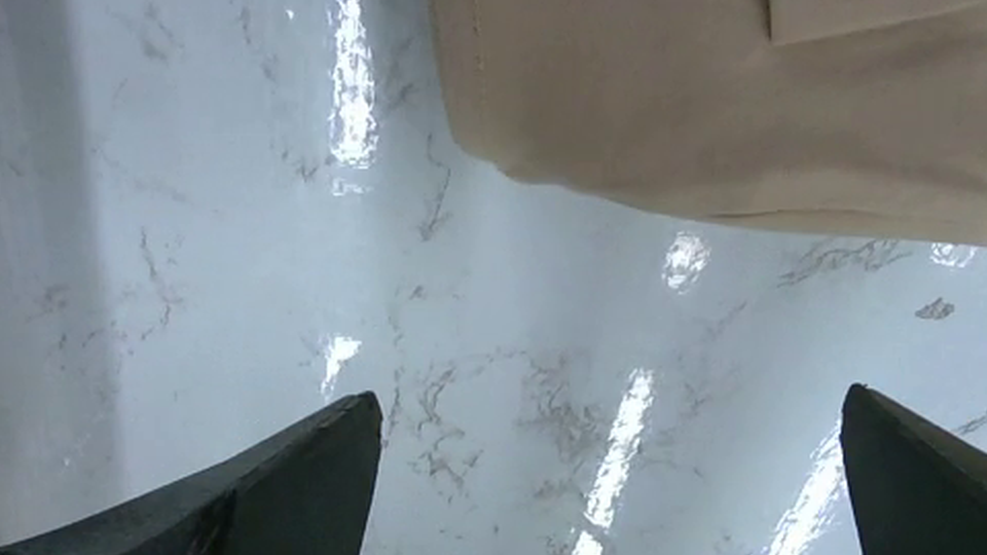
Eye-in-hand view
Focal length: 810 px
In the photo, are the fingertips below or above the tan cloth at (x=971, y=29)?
Below.
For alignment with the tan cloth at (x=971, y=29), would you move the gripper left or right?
Right.
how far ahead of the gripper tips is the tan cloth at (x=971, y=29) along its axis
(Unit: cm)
Roughly 9 cm.
